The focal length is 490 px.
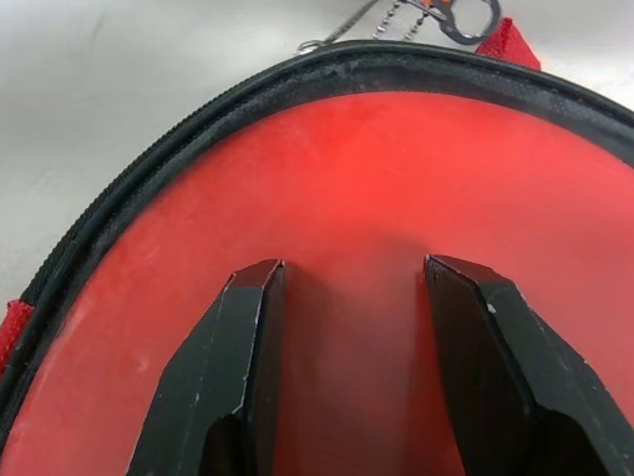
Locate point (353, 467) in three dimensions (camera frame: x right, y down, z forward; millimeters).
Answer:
(6, 41, 88)

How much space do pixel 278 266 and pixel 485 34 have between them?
10.0cm

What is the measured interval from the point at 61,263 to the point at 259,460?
0.058 metres

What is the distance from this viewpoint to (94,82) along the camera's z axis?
136 millimetres

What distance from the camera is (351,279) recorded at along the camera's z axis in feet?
0.339

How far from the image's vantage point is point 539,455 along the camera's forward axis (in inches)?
2.60

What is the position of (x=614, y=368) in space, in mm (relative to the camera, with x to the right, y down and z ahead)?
(60, 26, 102)

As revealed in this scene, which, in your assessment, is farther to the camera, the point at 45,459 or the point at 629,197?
the point at 629,197

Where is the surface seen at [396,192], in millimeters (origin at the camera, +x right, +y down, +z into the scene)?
(18, -10, 112)

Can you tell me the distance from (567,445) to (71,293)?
0.088 meters

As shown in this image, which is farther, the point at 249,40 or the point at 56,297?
the point at 249,40

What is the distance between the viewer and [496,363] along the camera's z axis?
0.069 meters

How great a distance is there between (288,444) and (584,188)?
89mm

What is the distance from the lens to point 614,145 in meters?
0.125

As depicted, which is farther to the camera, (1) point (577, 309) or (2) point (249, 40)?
(2) point (249, 40)

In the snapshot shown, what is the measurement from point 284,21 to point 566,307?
0.362 ft

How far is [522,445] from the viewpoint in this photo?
0.213ft

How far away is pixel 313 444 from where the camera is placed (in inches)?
3.55

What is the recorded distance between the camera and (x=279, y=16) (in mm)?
148

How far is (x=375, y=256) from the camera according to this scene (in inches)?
4.16
